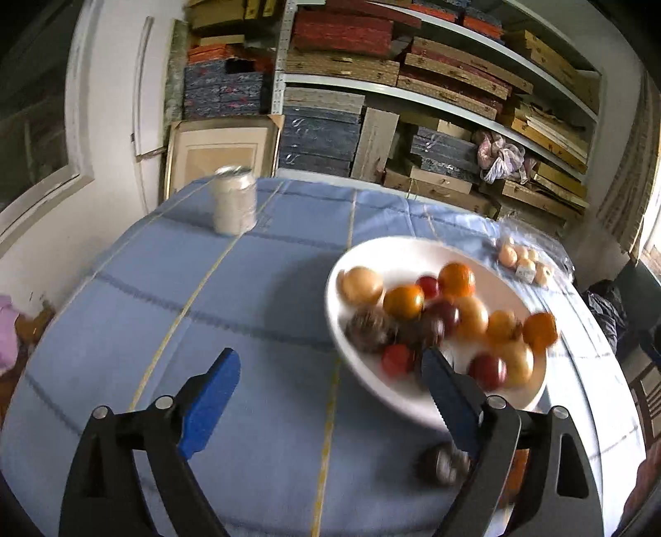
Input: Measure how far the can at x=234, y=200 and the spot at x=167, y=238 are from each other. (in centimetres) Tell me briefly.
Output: Measured in 3D, the distance from the can at x=234, y=200 to the spot at x=167, y=238 is 11.6 cm.
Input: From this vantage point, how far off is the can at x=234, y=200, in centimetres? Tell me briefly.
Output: The can at x=234, y=200 sits 30.4 cm from the camera.
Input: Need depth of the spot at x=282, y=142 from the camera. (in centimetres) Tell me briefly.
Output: From where the picture was taken, the spot at x=282, y=142 is about 114.3 cm away.
